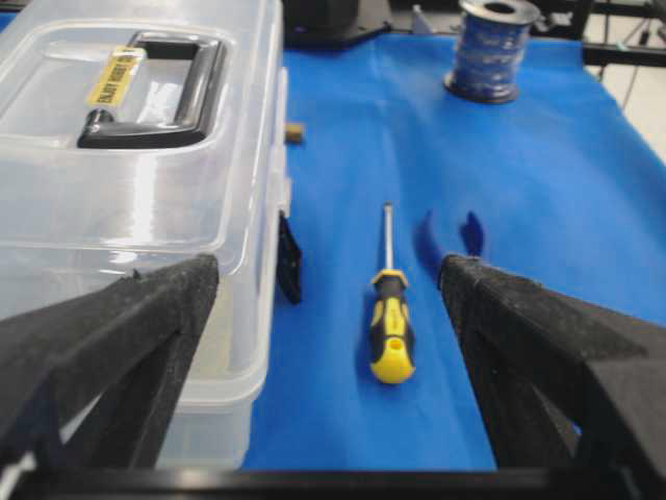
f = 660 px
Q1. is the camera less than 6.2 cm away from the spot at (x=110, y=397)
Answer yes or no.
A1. No.

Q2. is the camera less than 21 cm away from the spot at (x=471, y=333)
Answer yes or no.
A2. Yes.

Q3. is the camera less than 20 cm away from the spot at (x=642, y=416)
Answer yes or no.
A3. Yes.

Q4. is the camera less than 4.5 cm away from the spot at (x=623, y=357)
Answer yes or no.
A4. No.

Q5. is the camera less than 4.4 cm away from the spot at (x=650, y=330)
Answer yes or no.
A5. No.

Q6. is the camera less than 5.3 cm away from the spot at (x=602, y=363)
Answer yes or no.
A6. No.

